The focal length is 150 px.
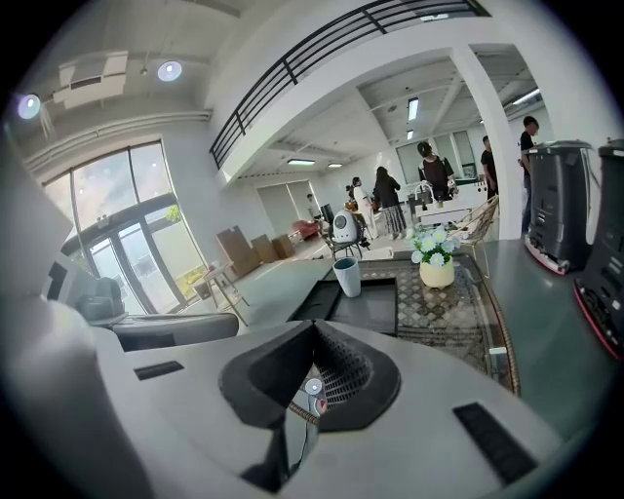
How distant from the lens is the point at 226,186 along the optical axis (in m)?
3.39

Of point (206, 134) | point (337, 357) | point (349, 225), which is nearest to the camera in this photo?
point (337, 357)

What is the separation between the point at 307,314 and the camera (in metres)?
0.45

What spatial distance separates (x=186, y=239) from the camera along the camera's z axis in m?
3.04

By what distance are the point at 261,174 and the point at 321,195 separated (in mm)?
2672

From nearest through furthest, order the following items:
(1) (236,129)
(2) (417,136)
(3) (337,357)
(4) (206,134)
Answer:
1. (3) (337,357)
2. (1) (236,129)
3. (4) (206,134)
4. (2) (417,136)

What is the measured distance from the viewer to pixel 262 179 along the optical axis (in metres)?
4.43

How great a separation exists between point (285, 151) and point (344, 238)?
2678 mm

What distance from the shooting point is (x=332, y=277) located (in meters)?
0.67

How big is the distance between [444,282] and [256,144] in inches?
122.17

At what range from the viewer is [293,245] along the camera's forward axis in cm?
516.5

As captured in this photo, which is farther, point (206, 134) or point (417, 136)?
point (417, 136)

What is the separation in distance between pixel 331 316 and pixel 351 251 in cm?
228.1

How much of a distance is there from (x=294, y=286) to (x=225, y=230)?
2439mm

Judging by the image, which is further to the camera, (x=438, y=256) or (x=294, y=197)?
(x=294, y=197)

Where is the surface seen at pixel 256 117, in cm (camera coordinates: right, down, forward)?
(-110.7, -258.0, 221.3)

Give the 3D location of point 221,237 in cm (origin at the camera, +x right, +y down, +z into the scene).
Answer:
(-221.4, -28.3, 322.6)

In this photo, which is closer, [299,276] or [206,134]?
[299,276]

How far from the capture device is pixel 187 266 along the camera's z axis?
302.4 centimetres

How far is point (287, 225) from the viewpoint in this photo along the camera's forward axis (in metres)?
5.17

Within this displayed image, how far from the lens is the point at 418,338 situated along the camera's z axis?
26.8 cm

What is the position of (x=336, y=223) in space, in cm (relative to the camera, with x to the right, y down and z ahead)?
(30.0, -32.5, 186.0)

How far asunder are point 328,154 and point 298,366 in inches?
208.42
